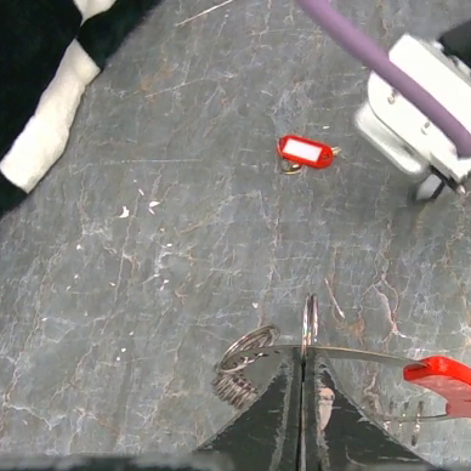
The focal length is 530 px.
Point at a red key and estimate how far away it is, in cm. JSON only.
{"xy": [300, 151], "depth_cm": 43.4}
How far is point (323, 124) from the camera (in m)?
0.45
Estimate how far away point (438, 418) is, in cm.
35.1
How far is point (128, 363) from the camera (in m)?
0.39
